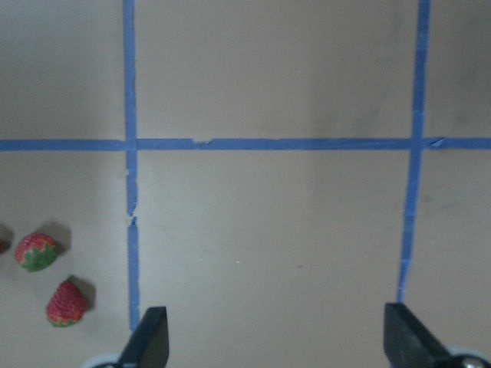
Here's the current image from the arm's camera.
Along the gripper's pointing direction, the strawberry at [36, 253] lies ahead of the fingertips by 134 mm.
Laterally, the strawberry at [36, 253] lies away from the gripper tips by 190 mm to the left.
